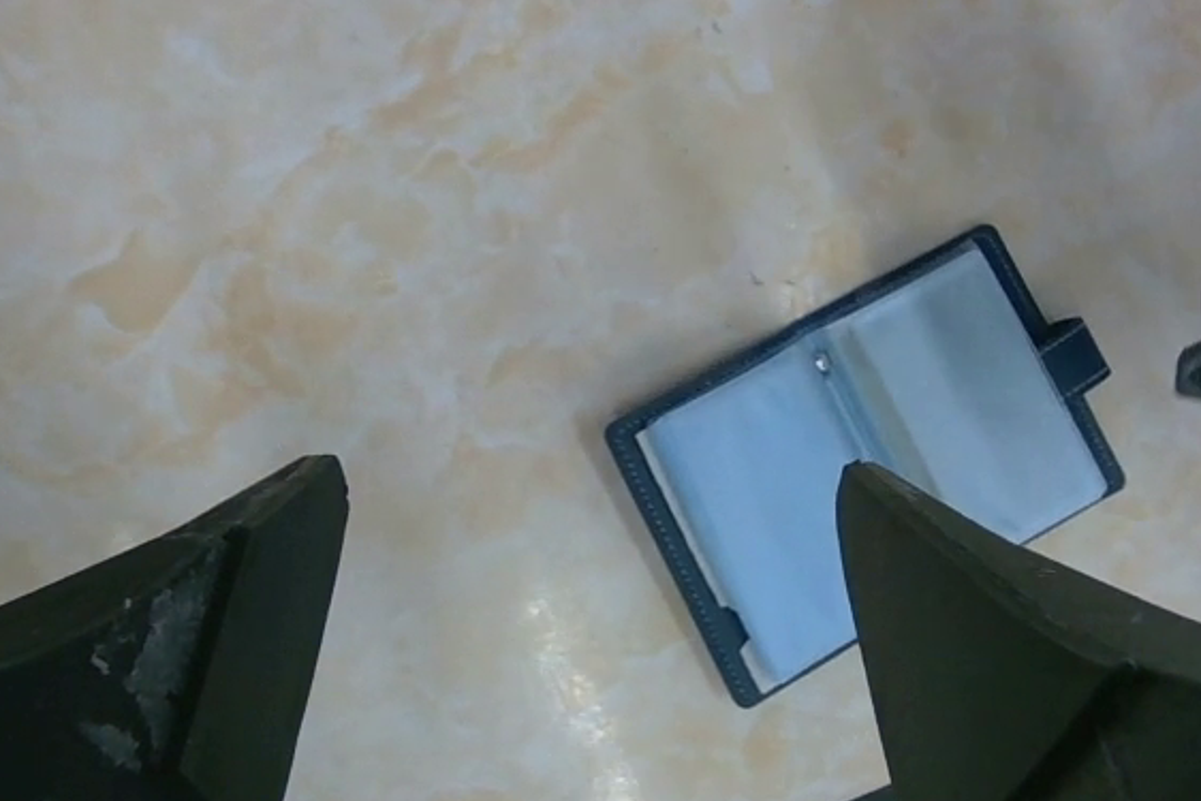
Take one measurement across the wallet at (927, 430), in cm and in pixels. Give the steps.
Actual size ~ 16.4 cm
Endpoints: (669, 569), (1094, 341)
Size in pixels = sqrt((1094 - 669)**2 + (569 - 341)**2) = 482 px
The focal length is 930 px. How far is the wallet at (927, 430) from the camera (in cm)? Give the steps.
Depth = focal length * actual size / size in pixels = 930 * 16.4 / 482 = 31.6 cm
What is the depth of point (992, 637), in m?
0.090
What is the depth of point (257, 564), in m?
0.111
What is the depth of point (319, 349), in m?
0.300
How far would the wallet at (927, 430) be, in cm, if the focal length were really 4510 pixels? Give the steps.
Depth = focal length * actual size / size in pixels = 4510 * 16.4 / 482 = 153.5 cm
